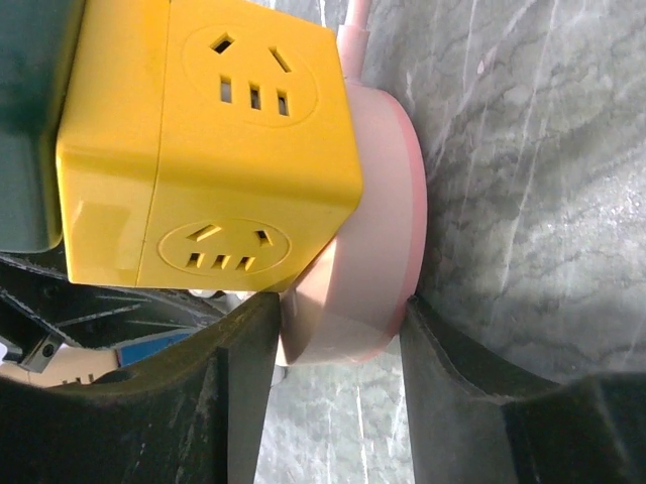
> What distance separates point [551, 54] from the camera?
9.4 centimetres
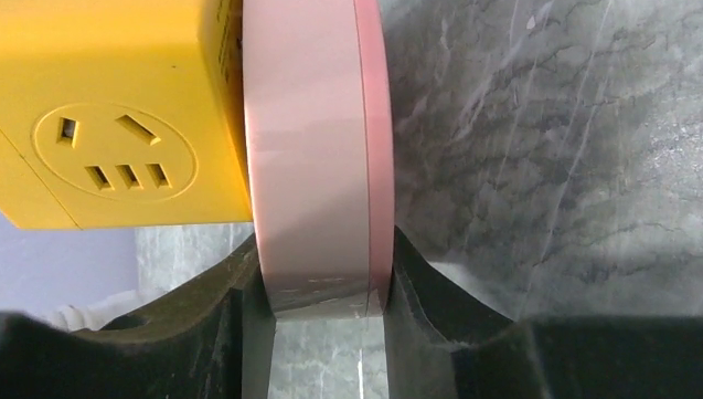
> What distance separates point [308, 380] from the camera?
24.1 centimetres
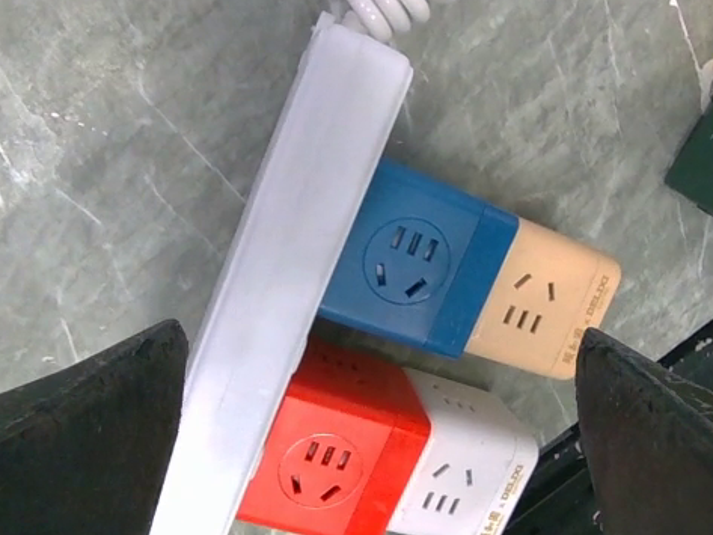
> What distance separates point [257, 104] from the camera?
26.2 centimetres
